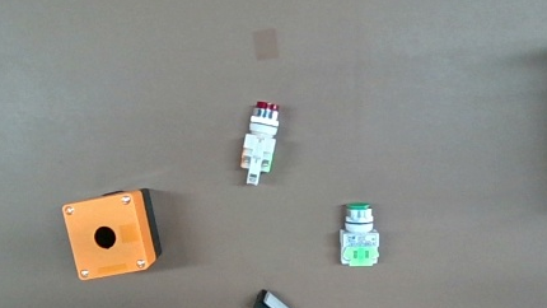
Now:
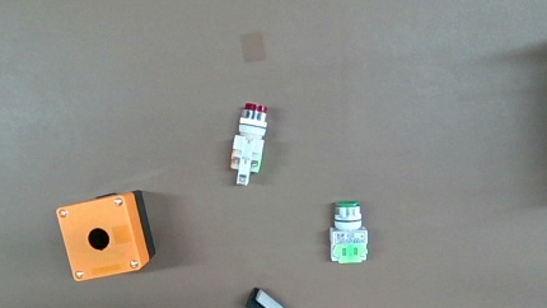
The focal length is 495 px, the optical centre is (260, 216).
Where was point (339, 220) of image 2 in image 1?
[350, 222]
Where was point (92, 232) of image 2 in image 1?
[98, 230]
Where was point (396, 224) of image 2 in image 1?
[408, 227]
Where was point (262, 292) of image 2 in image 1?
[270, 294]
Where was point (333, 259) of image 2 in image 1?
[344, 261]
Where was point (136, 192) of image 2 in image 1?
[144, 190]
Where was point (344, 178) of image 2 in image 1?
[355, 180]
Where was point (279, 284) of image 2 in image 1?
[287, 286]
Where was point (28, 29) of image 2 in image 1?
[36, 22]
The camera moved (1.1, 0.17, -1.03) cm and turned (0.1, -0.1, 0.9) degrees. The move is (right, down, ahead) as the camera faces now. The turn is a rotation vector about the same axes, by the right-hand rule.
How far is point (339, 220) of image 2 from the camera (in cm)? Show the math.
Match in image 1: (350, 222)
Lens distortion: small
Without the rotation = (350, 222) rotated by (-0.1, 0.1, -0.9) degrees = (351, 221)
Parallax in x = 351 - 339 = 12 px
Pixels from centre = 351 - 260 = 91 px
Depth = (focal length * move right - pixels from centre * move ahead) / parallax = (495 * 1.1 - 91 * (-1.03)) / 12 = (544.5 - (-93.73)) / 12 = 638.23 / 12 = 53.2 cm
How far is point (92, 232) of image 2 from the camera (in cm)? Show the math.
Match in image 1: (98, 230)
Lens distortion: small
Without the rotation = (98, 230) rotated by (-0.1, 0.1, -0.9) degrees = (99, 233)
Parallax in x = 99 - 92 = 7 px, too small to triangulate
Depth: about 49.4 cm
